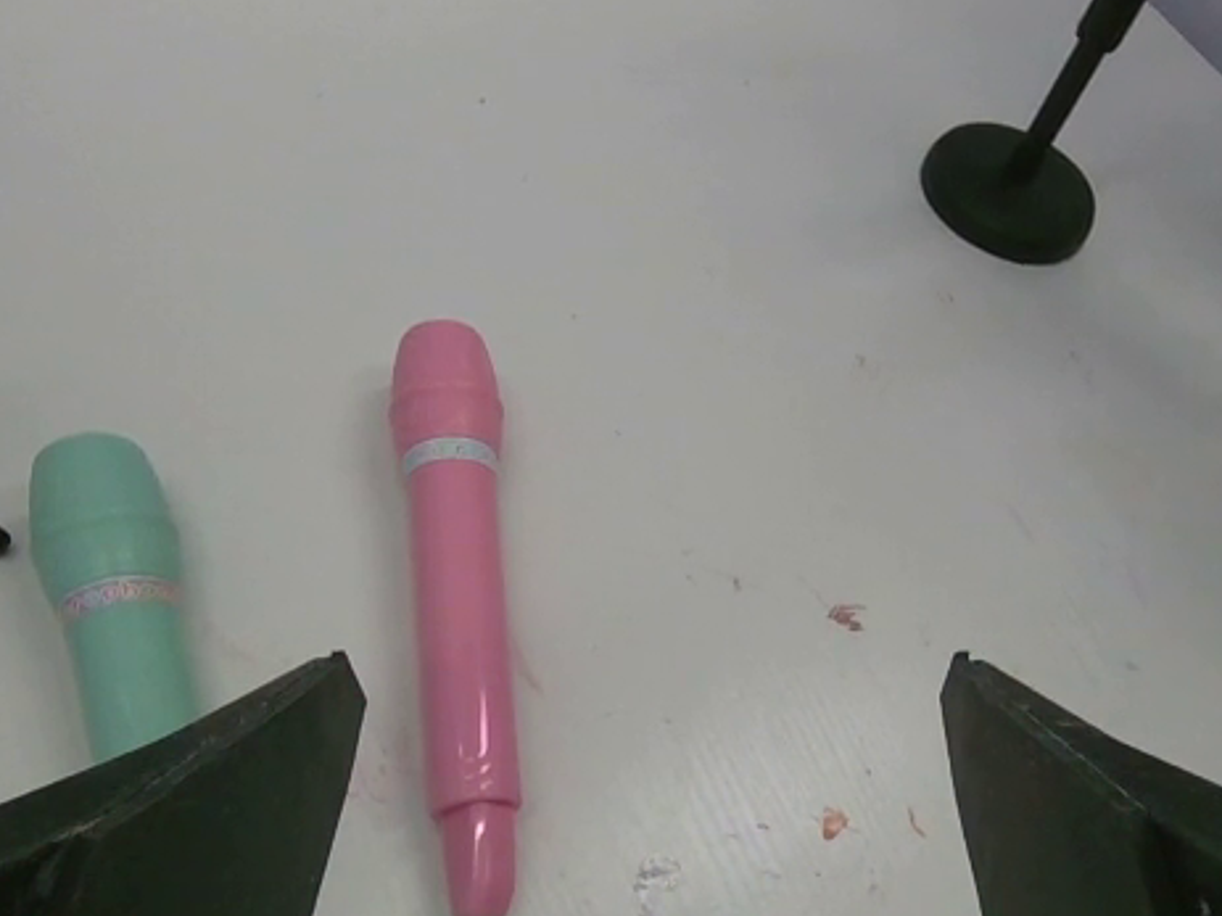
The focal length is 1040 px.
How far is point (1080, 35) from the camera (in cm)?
57.5
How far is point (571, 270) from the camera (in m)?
0.513
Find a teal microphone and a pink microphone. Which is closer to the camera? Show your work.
Teal microphone: pixel (101, 531), depth ≈ 34.1 cm
Pink microphone: pixel (450, 413), depth ≈ 40.0 cm
Compare the depths: 34.1 < 40.0
Answer: teal microphone
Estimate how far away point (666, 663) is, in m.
0.414
